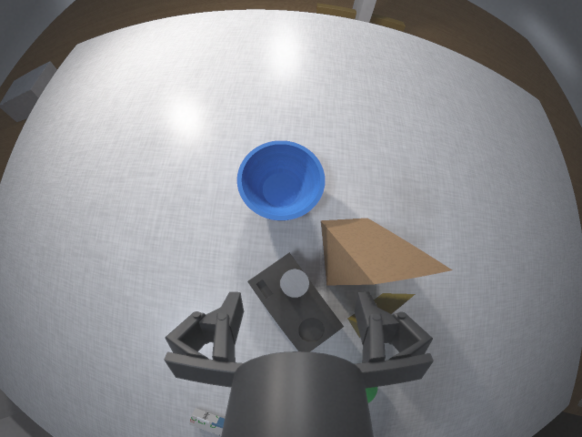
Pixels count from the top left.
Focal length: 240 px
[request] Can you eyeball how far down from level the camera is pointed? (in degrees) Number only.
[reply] 74
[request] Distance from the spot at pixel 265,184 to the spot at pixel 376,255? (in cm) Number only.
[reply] 16.1
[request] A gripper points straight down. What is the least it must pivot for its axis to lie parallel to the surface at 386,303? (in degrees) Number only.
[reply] 0
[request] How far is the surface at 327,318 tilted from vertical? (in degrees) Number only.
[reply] 89
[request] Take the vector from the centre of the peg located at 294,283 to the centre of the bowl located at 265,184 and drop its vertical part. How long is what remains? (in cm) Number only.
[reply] 10.8
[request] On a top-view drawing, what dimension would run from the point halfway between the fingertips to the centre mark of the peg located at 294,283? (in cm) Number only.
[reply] 1.3
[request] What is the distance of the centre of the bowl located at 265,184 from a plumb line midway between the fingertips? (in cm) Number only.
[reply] 12.1
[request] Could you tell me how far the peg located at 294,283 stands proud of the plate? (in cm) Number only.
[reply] 6.6
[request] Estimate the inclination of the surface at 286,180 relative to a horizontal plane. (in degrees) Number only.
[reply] 1
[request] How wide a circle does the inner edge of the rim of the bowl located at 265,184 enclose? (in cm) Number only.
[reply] 8.3
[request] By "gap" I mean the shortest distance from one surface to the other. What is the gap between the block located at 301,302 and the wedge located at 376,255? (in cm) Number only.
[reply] 1.5
